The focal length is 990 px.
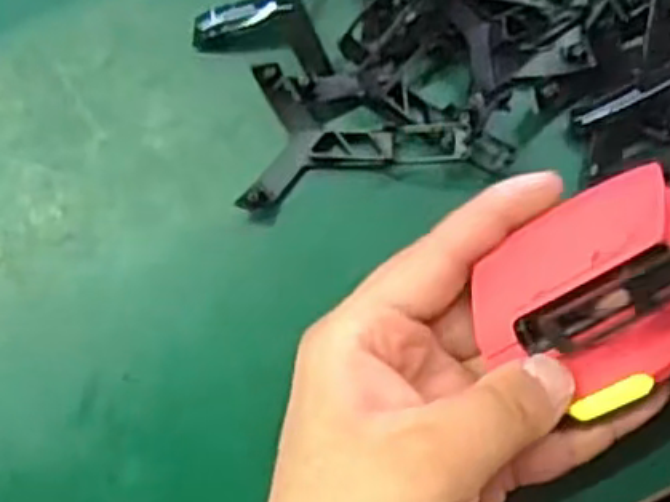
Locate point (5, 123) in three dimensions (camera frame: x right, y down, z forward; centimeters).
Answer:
(-11.5, -4.3, 35.6)

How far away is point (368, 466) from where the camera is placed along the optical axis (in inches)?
10.70

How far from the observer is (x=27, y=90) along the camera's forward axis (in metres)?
0.357

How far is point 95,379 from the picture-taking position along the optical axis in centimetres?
34.6

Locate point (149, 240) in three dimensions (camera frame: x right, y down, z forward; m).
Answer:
(-0.065, -0.003, 0.355)

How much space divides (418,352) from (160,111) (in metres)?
0.130

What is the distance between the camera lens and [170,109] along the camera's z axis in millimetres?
358

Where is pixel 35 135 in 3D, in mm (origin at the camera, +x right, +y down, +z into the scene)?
(-104, -40, 355)

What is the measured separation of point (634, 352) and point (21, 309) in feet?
0.681

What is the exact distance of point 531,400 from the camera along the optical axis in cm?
28.6

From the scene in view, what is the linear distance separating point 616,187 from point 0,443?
0.733 ft

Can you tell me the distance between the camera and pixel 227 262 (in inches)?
13.87

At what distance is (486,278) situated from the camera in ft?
1.011

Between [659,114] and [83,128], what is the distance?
0.200m

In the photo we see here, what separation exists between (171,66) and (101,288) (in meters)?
0.082

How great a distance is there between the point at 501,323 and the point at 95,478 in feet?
0.495

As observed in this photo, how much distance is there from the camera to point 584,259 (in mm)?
302

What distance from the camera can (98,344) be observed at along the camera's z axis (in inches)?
13.73
